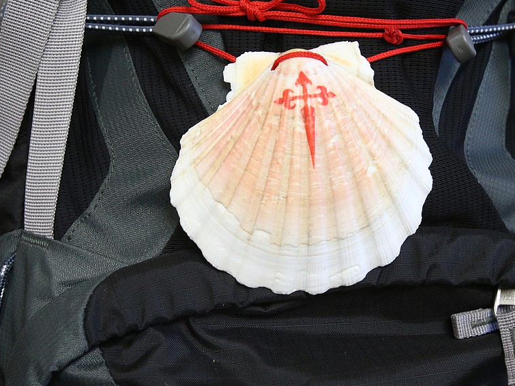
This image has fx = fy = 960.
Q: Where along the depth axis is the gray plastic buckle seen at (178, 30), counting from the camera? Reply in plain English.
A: The gray plastic buckle seen at (178, 30) sits about 446 millimetres away.
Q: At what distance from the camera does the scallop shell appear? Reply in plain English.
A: The scallop shell sits about 420 millimetres away.
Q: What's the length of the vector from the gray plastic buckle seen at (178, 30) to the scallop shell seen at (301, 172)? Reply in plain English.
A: Estimated: 91 millimetres.
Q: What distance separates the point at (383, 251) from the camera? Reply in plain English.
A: Approximately 426 millimetres.
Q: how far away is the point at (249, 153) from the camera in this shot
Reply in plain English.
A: Around 424 millimetres.
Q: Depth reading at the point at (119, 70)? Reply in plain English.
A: I'd estimate 467 millimetres.
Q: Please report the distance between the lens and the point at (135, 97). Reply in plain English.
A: 464 millimetres, roughly.
